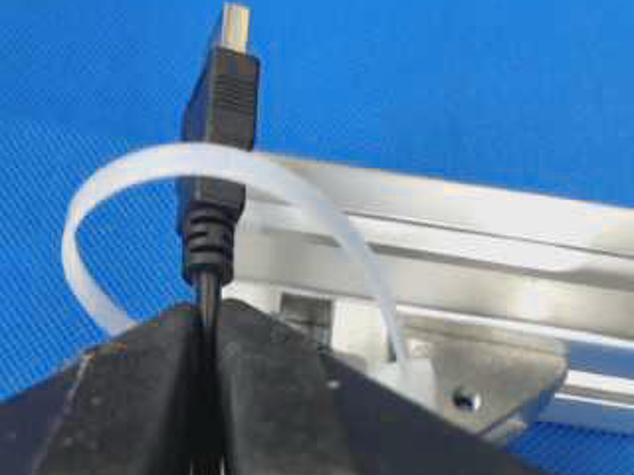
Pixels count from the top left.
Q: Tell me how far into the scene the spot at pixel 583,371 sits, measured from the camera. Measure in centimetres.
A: 21 centimetres or so.
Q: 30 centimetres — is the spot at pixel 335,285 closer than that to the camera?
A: Yes
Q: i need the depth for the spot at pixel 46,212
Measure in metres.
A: Close to 0.24 metres.
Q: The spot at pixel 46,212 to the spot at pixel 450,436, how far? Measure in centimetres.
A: My estimate is 15 centimetres.
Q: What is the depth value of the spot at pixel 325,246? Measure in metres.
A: Somewhere near 0.21 metres.
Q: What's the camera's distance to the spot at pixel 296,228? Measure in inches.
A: Maybe 8 inches.
